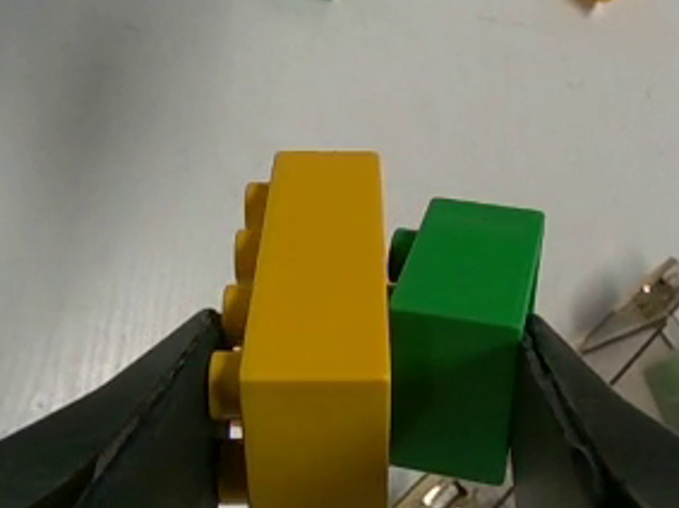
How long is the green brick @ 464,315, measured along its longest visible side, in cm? I make the green brick @ 464,315 about 4.2 cm.
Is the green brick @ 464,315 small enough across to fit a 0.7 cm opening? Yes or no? No
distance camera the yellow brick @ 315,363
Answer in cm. Approximately 11.7 cm.
